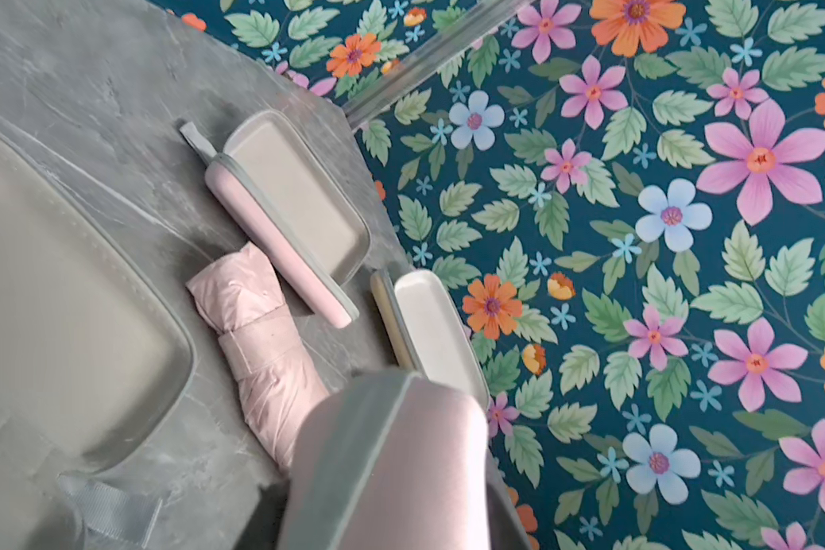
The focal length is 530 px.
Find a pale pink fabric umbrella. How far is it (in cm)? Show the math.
Location: (238, 295)
Edges: (231, 372), (301, 341)
Span in pixels = √((301 - 231)² + (372 - 341)²) = 77 px
Actual span ≈ 5.1 cm
Depth = focal length × actual span / span in pixels = 530 × 5.1 / 77 = 35.1 cm
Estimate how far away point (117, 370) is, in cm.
30.6
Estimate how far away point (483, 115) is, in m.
0.84
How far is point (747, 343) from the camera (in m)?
0.66
